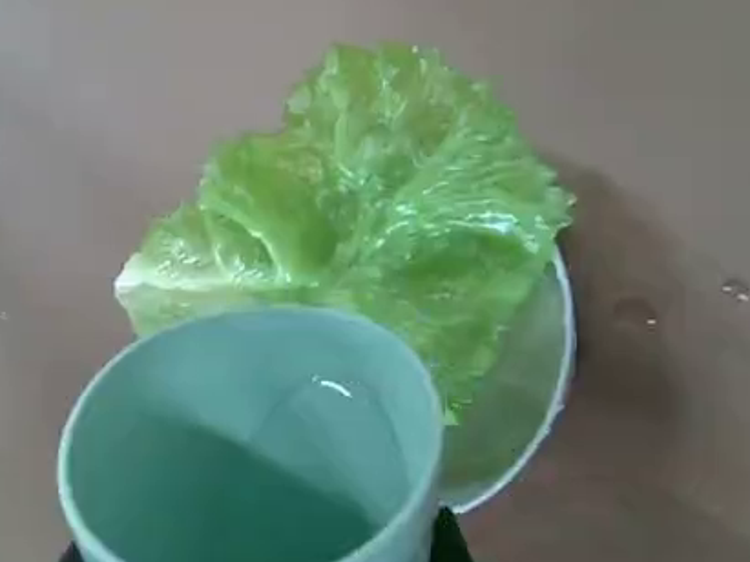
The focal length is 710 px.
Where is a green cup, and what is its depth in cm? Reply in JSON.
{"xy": [250, 453], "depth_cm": 15.4}
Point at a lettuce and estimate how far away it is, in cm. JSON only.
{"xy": [396, 205], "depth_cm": 21.6}
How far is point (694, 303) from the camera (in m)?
0.217
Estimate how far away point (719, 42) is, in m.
0.225
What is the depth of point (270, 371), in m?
0.144
